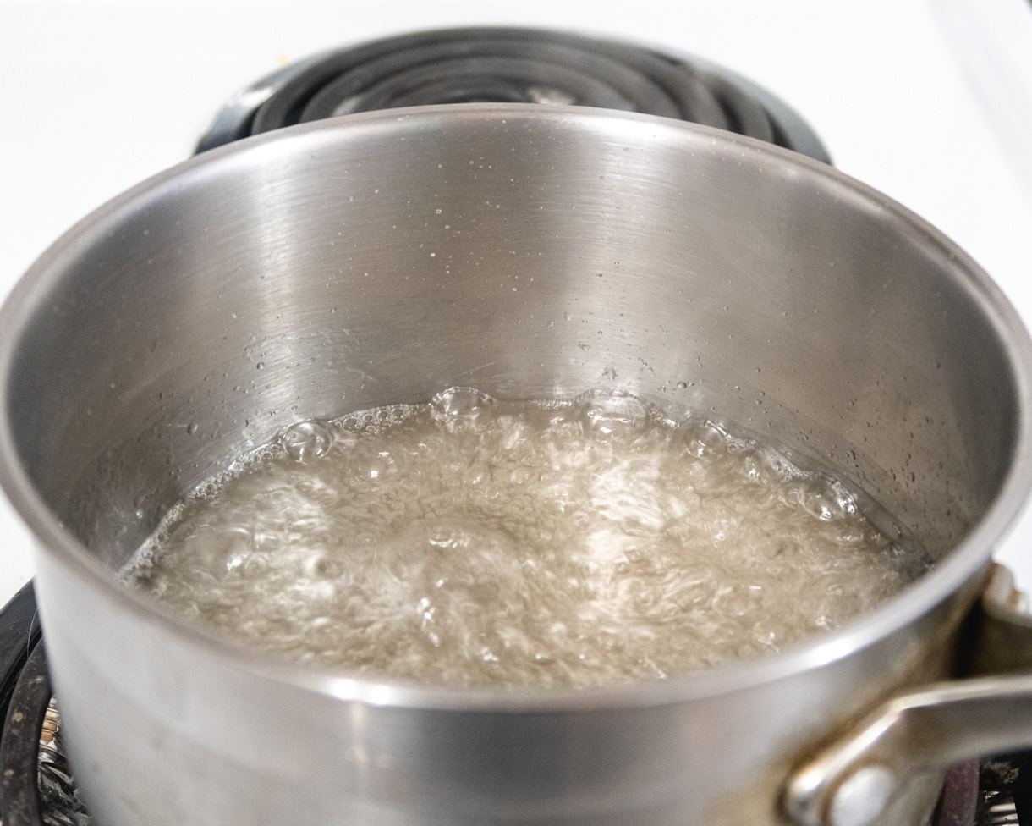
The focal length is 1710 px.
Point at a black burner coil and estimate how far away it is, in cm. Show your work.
Pixel: (511, 79)
Edge pixels: (238, 95), (815, 136)
Span in pixels = √((815 − 238)² + (136 − 95)²) = 578 px
Real span ≈ 19.0 cm
Distance from the camera = focal length × real span / span in pixels = 1710 × 19.0 / 578 = 56.2 cm
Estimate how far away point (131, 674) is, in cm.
34.8
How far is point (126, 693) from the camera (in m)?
0.353
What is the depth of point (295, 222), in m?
0.489
